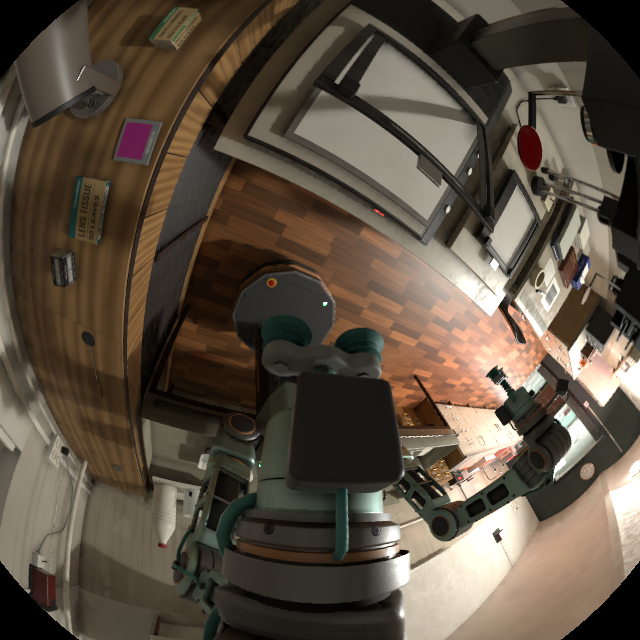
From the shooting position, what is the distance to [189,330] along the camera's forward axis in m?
1.461

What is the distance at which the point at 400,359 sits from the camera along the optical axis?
2053 millimetres

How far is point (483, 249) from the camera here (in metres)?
0.655

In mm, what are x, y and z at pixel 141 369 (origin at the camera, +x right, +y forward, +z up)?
(-653, 702, -181)

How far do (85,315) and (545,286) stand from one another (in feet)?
5.653

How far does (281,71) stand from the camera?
33.0cm

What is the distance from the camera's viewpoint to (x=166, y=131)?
228 mm

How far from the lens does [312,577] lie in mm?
36

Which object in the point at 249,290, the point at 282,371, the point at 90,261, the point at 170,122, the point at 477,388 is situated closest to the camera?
the point at 282,371

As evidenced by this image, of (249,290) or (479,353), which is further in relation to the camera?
(479,353)

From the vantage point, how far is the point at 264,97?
0.364m

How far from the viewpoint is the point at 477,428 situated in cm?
245.4

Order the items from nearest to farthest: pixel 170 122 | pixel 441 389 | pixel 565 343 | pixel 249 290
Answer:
pixel 170 122, pixel 249 290, pixel 565 343, pixel 441 389

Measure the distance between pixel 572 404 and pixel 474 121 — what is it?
5184 millimetres

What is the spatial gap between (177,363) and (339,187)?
5.512 feet

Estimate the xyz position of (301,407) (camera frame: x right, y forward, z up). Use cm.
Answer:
(-0.5, 6.5, -2.5)

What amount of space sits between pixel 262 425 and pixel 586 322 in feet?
8.138

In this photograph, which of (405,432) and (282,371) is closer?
(282,371)

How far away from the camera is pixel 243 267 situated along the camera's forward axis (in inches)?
52.19

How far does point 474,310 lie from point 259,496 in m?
2.394

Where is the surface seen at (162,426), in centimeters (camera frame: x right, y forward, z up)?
(-72.5, 87.1, -49.0)

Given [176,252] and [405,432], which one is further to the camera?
[405,432]

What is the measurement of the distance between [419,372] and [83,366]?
2.472 m
